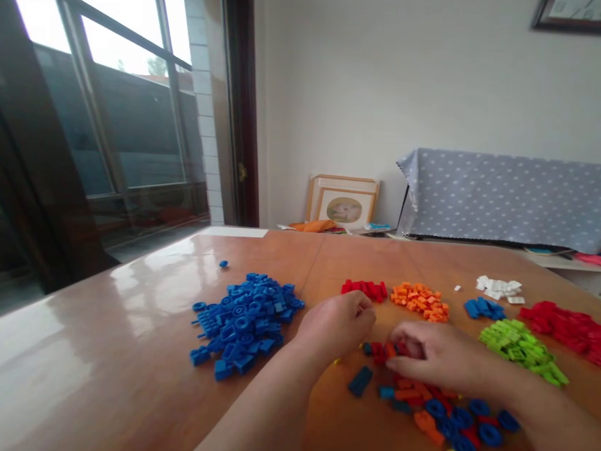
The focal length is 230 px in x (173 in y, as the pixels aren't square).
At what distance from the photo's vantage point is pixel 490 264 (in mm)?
597

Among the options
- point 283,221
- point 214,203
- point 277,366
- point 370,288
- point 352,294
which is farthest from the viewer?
point 283,221

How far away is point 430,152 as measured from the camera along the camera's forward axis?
1.167 m

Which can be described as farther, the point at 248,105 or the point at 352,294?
the point at 248,105

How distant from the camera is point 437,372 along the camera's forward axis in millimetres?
222

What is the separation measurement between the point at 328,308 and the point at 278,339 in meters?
0.131

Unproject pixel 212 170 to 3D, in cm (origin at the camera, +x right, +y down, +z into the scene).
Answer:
(-50.9, -44.8, 154.7)

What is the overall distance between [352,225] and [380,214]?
220mm

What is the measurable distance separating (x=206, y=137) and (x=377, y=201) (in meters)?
1.147

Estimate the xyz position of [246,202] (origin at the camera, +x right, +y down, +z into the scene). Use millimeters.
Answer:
(-332, -197, 1604)

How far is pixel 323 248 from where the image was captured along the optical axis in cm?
76.3

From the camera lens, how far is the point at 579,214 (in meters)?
1.148

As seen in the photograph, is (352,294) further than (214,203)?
No

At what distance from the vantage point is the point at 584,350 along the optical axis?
11.89 inches

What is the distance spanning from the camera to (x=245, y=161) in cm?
140.5

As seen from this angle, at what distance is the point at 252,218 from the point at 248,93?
3.098ft

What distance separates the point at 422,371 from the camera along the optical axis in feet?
0.760

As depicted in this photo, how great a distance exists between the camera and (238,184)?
1496 millimetres

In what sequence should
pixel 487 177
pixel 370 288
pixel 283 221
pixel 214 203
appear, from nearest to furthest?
1. pixel 370 288
2. pixel 487 177
3. pixel 214 203
4. pixel 283 221

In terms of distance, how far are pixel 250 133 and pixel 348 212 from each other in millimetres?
860

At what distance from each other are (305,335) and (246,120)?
140.0cm

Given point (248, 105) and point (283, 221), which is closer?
point (248, 105)

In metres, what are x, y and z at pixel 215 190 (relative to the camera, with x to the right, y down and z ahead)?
(-0.521, -0.302, 1.629)
